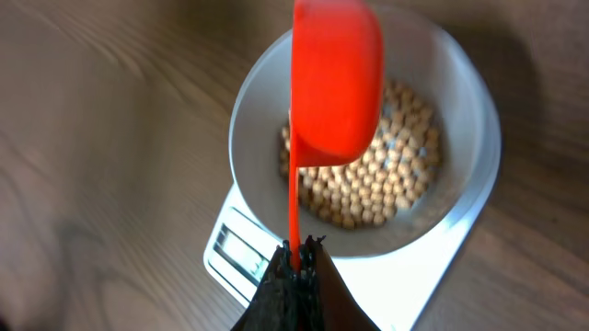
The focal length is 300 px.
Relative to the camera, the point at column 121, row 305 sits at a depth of 12.0 in.
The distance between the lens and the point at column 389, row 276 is 7.0 in.
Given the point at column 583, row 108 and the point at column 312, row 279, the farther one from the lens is the point at column 583, row 108.
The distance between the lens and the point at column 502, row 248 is 6.9 in.
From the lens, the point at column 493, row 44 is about 7.7 in away.
